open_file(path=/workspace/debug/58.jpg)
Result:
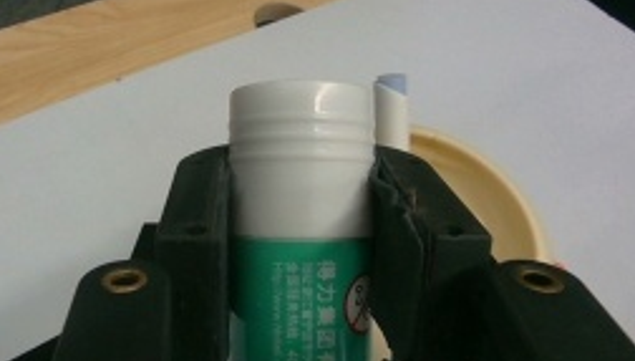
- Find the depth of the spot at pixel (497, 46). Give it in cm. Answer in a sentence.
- It's about 44.1 cm away.
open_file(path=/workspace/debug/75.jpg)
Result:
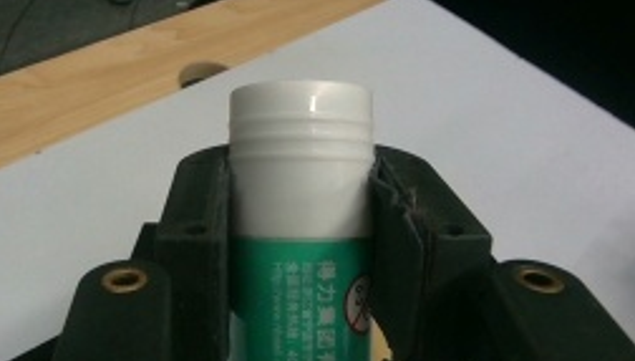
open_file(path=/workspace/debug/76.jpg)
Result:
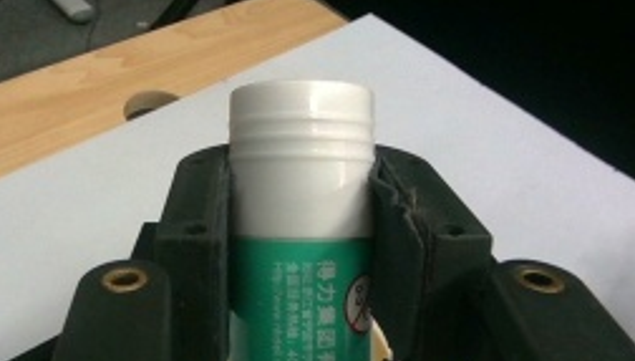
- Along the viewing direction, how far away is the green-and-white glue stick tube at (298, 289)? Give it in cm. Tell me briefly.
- Maybe 7.8 cm.
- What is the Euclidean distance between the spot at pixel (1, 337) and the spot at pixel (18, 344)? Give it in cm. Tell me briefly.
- approx 0.9 cm
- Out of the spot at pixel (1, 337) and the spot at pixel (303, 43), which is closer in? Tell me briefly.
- Looks like the spot at pixel (1, 337).
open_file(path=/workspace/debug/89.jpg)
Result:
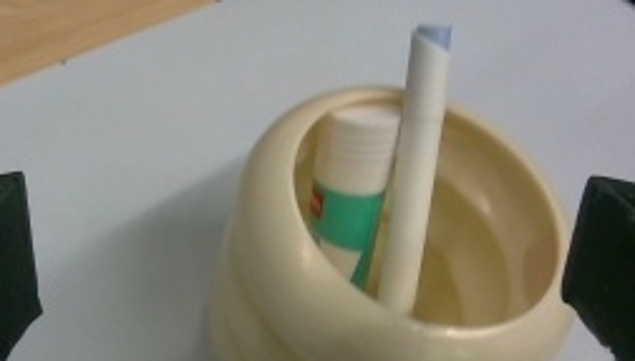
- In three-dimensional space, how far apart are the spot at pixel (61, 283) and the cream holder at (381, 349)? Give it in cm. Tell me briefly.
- approx 13.9 cm
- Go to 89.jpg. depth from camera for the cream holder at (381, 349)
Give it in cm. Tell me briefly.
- About 13.8 cm.
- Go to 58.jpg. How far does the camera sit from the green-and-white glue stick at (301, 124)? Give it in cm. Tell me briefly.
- Close to 7.8 cm.
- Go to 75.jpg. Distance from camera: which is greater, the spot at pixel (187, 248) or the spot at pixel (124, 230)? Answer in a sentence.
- It's the spot at pixel (124, 230).
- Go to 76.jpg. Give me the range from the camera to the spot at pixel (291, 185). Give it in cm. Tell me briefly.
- 7.8 cm, roughly.
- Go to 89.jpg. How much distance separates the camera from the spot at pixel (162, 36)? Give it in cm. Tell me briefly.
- 30.9 cm, roughly.
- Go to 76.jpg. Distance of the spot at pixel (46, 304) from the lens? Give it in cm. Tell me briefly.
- Approximately 24.7 cm.
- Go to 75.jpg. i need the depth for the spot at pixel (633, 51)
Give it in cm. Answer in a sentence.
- The spot at pixel (633, 51) sits about 78.2 cm away.
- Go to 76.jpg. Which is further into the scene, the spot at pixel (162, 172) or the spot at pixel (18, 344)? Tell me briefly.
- Probably the spot at pixel (162, 172).
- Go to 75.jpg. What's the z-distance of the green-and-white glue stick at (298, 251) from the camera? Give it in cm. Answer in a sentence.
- The green-and-white glue stick at (298, 251) sits about 7.7 cm away.
